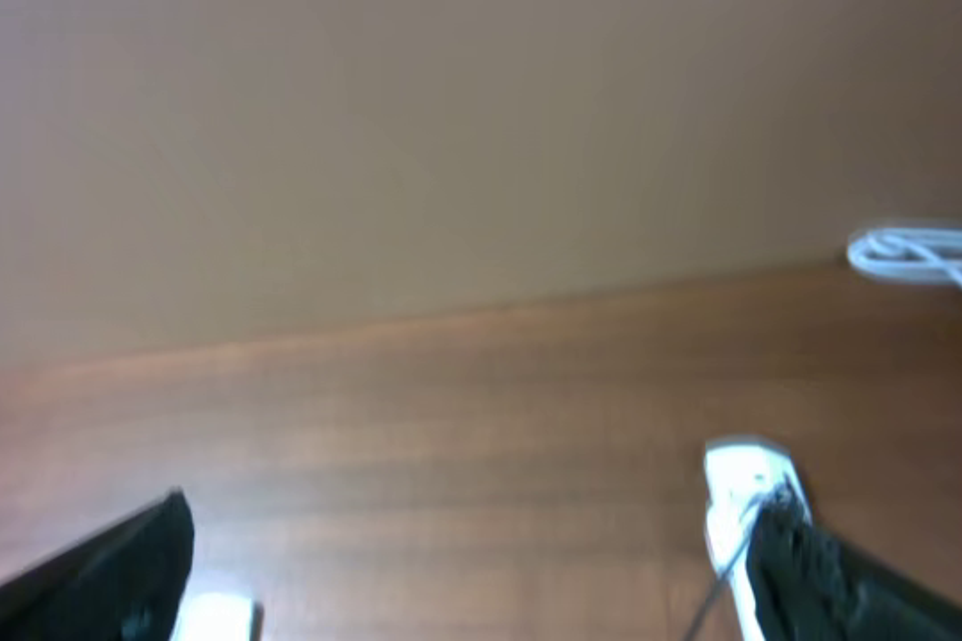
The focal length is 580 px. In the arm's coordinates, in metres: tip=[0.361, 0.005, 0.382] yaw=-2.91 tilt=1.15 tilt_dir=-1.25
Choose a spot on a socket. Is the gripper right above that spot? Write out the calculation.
Socket: pixel (741, 490)
Going straight down, the gripper lands: below the picture
Gap right in the picture ≈ 0.143 m
Gap up in the picture ≈ 0.158 m
Picture right, in the arm's axes = (cos(yaw), sin(yaw)) = (cos(-2.91), sin(-2.91)) = (-0.973, -0.230)
Picture up, in the arm's axes = (-sin(yaw), cos(yaw)) = (0.230, -0.973)
Move = gap right × picture right + gap up × picture up = 0.143 × (-0.973, -0.230) + 0.158 × (0.230, -0.973) = (-0.103, -0.187) m
Target = tip + move = (0.361, 0.005) + (-0.103, -0.187) = (0.258, -0.182) m
Distance to move = √((-0.103)² + (-0.187)²) = 0.213 m
Lined up (within 0.02 m)? 0.213 ≥ 0.02, so no
